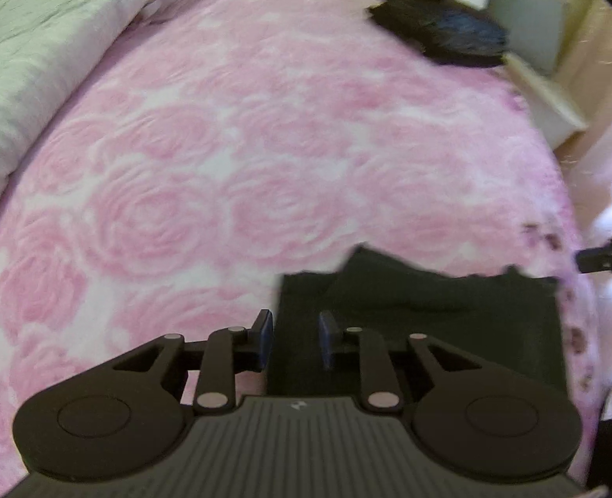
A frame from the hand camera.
range the pink blanket @ <225, 172> to the spot at <447, 394>: 10.7in
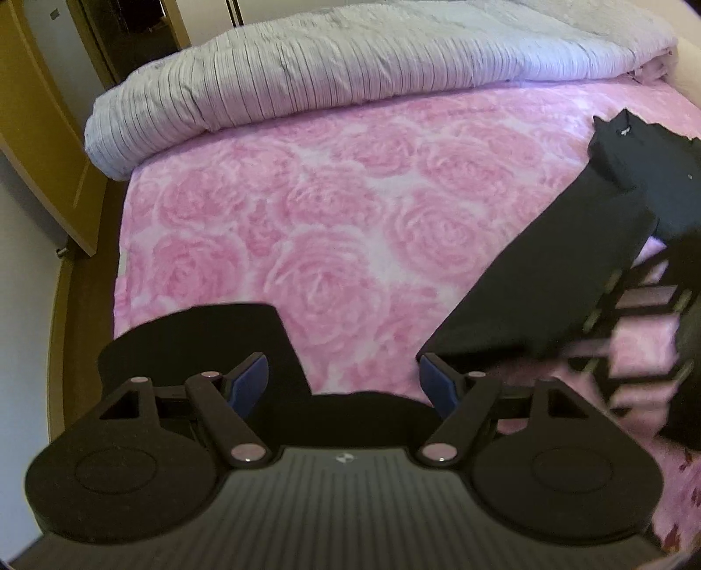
range the black sleeve @ <548, 272> to the rolled grey duvet @ <351, 75>: 16.0in
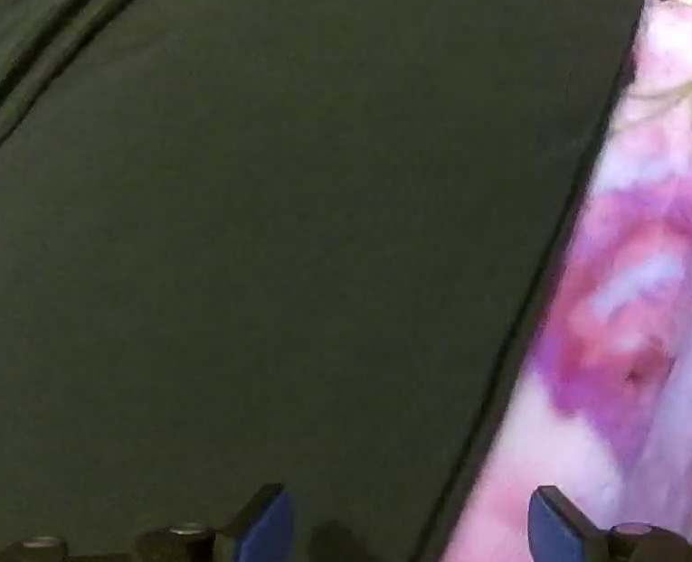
range the spot at <174, 295> to the spot at <321, 48>: 4.9in
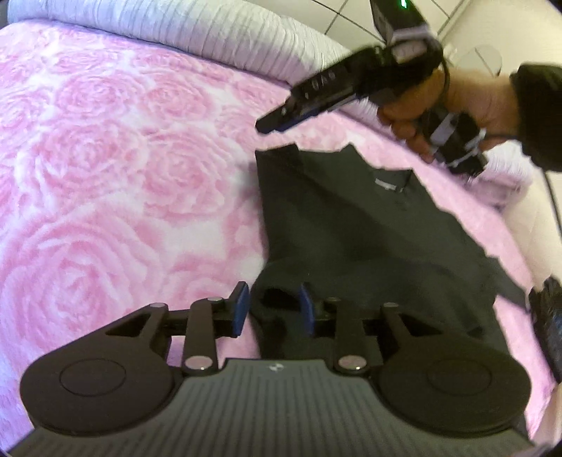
range the matt black cloth garment @ <368, 239> to the plush pink rose-textured blanket @ <116, 182>: 10.2in
